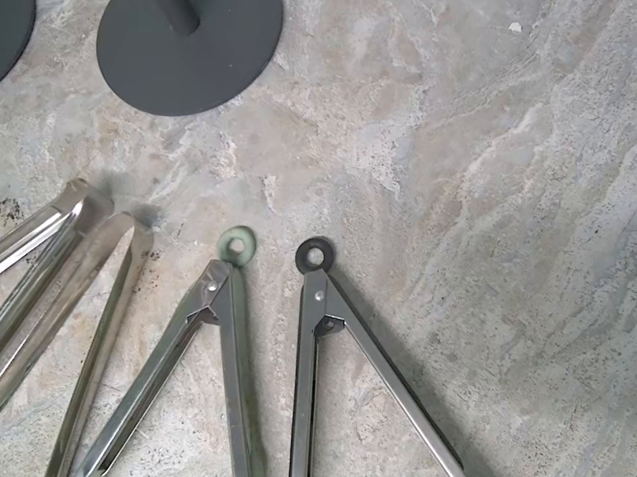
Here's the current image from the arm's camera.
<question>Which one is farther, camera-wise: point (248, 292) or point (568, 386)?</question>
<answer>Point (248, 292).</answer>
<question>Which one is farther, camera-wise: point (625, 55) or point (83, 103)?</question>
<answer>Point (83, 103).</answer>
<question>I'd like the distance from the camera to point (469, 20).</question>
<answer>Approx. 32.6 cm.</answer>
<question>Let me know the depth of point (372, 86).</question>
<answer>Approx. 32.2 cm.</answer>
